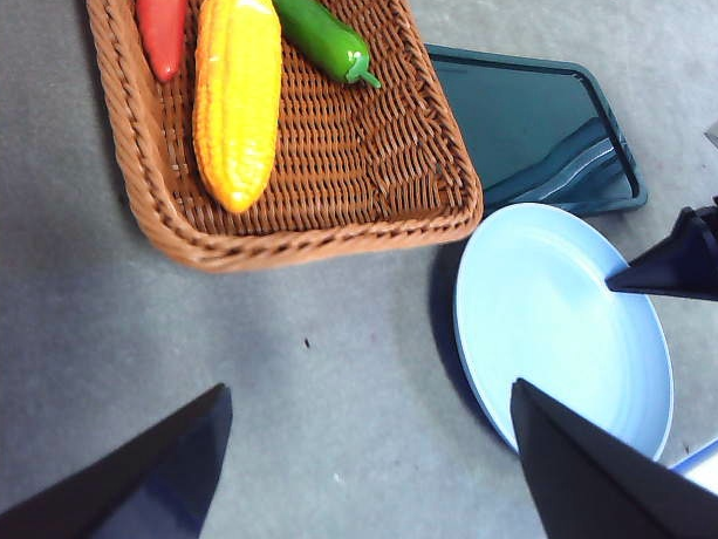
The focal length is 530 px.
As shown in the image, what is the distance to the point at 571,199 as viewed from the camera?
0.46 meters

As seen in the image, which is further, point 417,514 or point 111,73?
point 417,514

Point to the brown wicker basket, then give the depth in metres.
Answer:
(342, 237), 0.264 metres

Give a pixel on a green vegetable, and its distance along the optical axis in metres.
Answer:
(320, 34), 0.344 metres

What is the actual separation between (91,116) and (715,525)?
32.5 cm

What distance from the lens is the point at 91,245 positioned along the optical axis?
0.28 m

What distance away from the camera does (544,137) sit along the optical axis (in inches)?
18.89

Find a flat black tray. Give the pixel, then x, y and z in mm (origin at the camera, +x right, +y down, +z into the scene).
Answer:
(540,140), at (164, -117, 476)

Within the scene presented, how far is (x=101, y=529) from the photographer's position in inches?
2.97

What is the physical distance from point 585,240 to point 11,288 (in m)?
0.39

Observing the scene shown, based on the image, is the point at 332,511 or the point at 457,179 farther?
the point at 457,179

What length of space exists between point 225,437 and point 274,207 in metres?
0.21

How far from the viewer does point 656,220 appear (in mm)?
519

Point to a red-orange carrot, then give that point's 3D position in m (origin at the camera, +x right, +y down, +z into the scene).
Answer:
[161, 26], at (-0.108, -0.134, 0.296)

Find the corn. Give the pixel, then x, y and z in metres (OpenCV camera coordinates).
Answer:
[237,94], at (-0.063, -0.091, 0.278)

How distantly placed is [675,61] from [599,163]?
0.992 feet

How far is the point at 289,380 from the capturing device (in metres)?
0.29

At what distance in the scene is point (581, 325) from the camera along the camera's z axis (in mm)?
413

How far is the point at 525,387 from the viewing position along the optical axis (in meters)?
0.11

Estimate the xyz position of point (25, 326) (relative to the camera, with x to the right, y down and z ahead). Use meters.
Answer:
(-0.153, 0.026, 0.249)

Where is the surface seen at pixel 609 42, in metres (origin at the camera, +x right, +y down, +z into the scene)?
(0.293, -0.265, 0.616)

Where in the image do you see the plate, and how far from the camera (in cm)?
(552, 326), 39.7 cm

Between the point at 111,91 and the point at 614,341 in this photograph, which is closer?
the point at 111,91
